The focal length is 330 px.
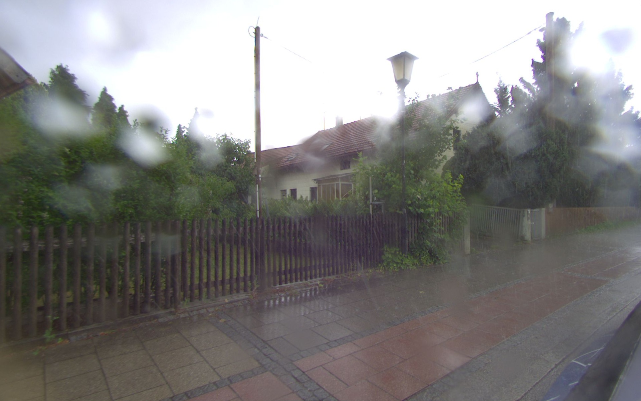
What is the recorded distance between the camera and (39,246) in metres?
3.08

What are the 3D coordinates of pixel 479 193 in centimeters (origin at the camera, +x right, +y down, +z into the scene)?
(635, -10, 1284)

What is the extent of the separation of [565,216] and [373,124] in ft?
32.7

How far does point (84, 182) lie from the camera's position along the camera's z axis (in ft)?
11.6

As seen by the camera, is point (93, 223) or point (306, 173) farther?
point (306, 173)

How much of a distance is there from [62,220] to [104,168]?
0.67 metres

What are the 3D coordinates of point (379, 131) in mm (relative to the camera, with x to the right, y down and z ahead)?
(1483, -1481, 7837)

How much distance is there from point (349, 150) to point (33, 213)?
52.9ft

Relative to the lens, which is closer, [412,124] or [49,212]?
[49,212]

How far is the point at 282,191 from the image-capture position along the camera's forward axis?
25653 millimetres

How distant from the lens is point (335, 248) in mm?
7436

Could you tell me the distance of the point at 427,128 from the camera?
300 inches

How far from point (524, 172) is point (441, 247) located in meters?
6.09

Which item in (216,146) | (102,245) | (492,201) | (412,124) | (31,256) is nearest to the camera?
(31,256)

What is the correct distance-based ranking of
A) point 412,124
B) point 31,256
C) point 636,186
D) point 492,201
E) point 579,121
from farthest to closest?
point 636,186
point 579,121
point 492,201
point 412,124
point 31,256

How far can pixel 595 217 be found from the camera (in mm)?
14825

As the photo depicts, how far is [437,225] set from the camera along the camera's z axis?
275 inches

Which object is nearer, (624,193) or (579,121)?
(579,121)

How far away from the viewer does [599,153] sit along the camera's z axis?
1530 centimetres

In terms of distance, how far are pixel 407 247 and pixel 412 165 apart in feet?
6.35

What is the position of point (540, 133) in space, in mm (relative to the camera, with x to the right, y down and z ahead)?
(8033, -2174, 11854)

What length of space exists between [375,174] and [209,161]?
672 cm

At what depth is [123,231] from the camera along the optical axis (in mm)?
3987
